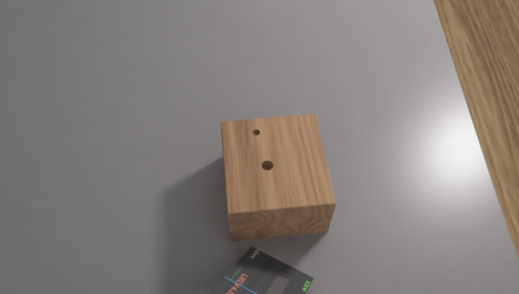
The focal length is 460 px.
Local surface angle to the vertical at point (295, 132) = 90 deg
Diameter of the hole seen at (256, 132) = 0.5 centimetres
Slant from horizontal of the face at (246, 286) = 36 deg
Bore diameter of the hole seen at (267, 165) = 0.7 centimetres
